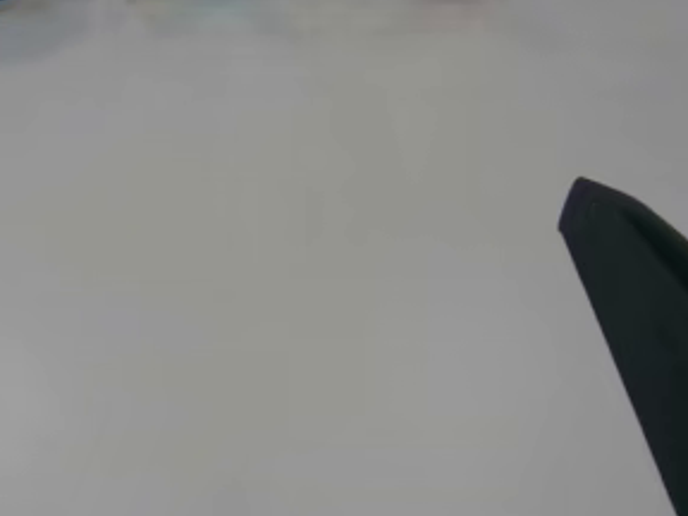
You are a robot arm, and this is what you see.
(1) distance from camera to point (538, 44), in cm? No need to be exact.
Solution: about 49 cm
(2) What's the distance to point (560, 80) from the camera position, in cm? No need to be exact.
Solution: about 47 cm
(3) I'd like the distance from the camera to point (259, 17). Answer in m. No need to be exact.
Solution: about 0.48 m
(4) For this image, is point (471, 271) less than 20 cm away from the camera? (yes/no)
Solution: no
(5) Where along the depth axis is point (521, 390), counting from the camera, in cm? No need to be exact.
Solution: about 30 cm
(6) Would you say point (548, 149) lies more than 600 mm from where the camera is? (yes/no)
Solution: no
